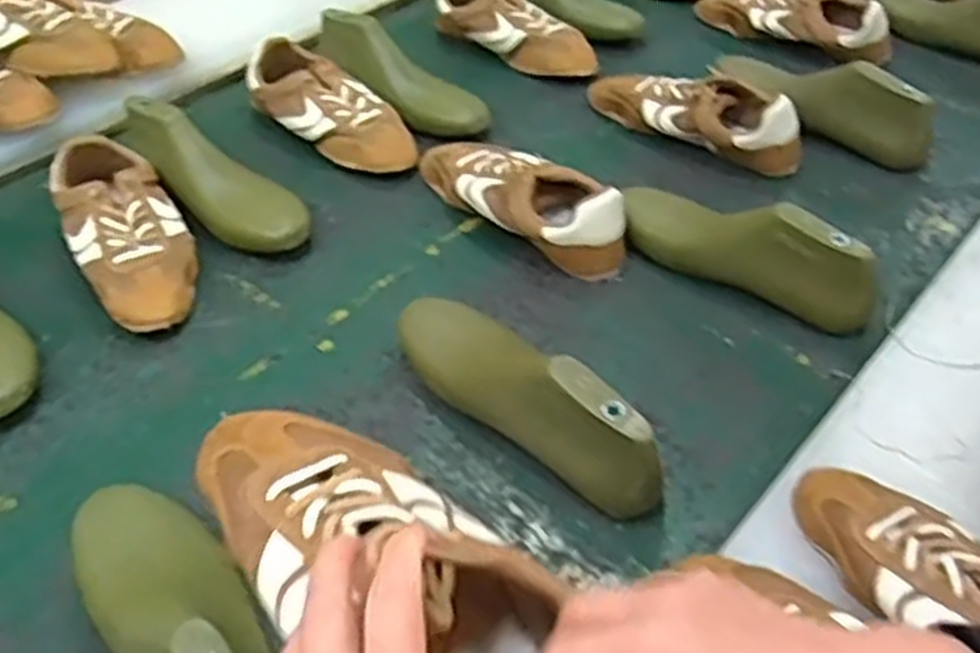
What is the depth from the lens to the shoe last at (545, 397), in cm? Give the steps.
Edge pixels: (402, 311), (663, 494)
Actual size parallel to the image plane ≈ 25.9 cm
Size in the image = sqrt((663 - 402)^2 + (494 - 311)^2) = 319 px
Focal length ≈ 940 px
Depth = focal length * actual size / size in the image = 940 * 25.9 / 319 = 76.3 cm
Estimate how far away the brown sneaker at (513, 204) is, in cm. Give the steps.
Edge pixels: (421, 156), (626, 251)
Actual size parallel to the image plane ≈ 23.5 cm
Size in the image = sqrt((626 - 421)^2 + (251 - 156)^2) = 226 px
Depth = focal length * actual size / size in the image = 940 * 23.5 / 226 = 97.7 cm
